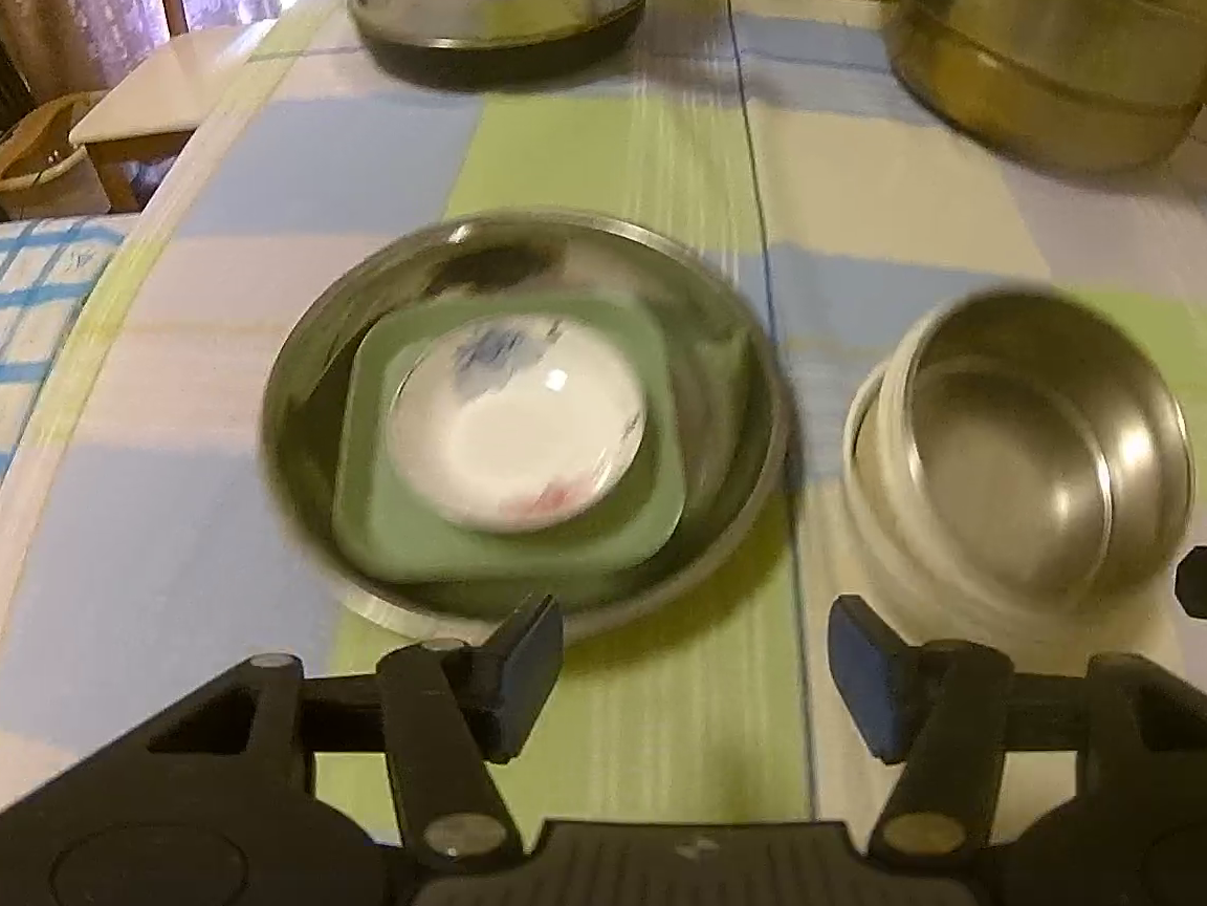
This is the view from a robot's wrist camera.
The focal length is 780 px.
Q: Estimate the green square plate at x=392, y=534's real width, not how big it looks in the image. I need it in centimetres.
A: 14.0 cm
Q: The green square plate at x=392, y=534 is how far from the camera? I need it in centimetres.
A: 28.6 cm
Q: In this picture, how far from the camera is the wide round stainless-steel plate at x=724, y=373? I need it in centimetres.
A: 32.6 cm
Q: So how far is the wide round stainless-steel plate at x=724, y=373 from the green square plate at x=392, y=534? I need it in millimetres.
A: 150 mm
